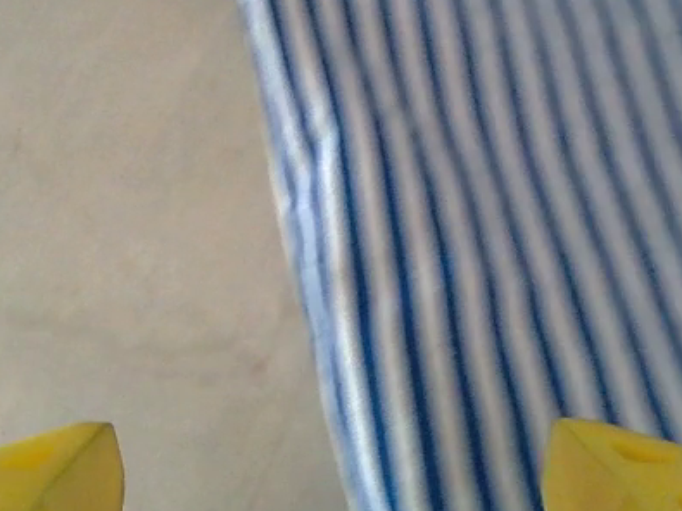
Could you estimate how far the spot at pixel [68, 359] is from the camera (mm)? I'd estimate 180 millimeters.
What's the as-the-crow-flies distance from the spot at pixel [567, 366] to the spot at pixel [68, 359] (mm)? Estimated: 129 millimeters.
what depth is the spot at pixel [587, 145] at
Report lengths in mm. Estimated at 185 millimeters.
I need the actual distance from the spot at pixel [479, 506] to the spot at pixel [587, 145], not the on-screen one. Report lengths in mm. Just about 98 millimeters.
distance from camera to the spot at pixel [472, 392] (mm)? 173 millimeters, roughly.
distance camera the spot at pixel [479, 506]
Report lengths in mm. 168 millimeters or so.
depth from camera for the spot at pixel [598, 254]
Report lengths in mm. Maybe 179 millimeters.
